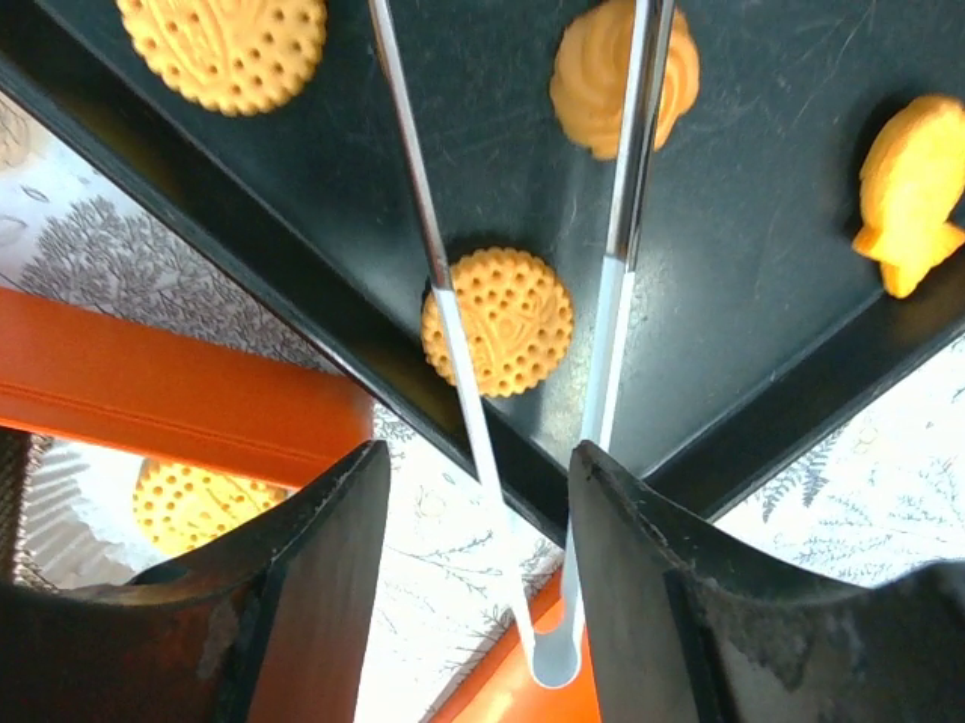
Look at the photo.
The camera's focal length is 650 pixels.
the black tray at (769, 121) from gripper fingertips = 0.14 meters
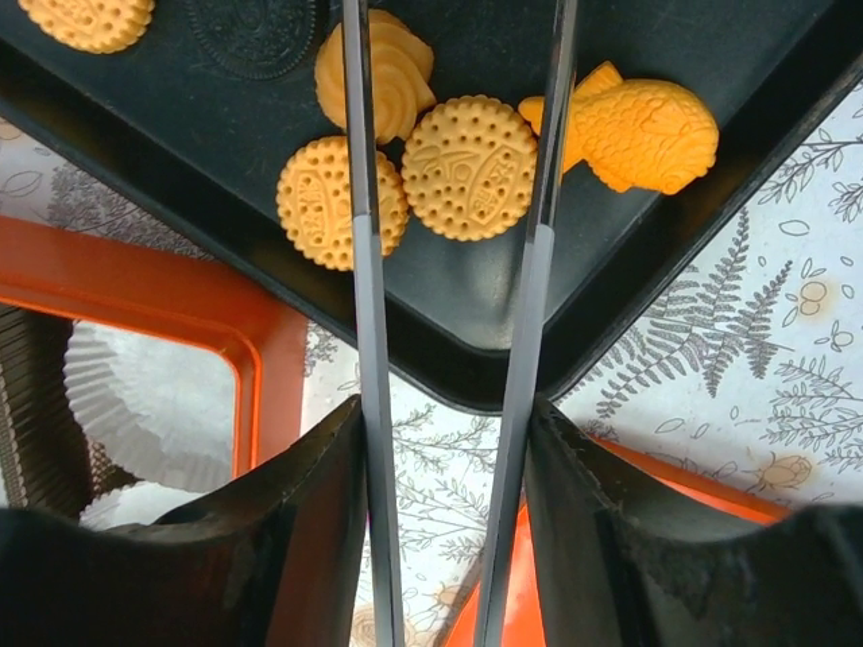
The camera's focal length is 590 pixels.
the cookies from gripper fingertips = 0.09 meters
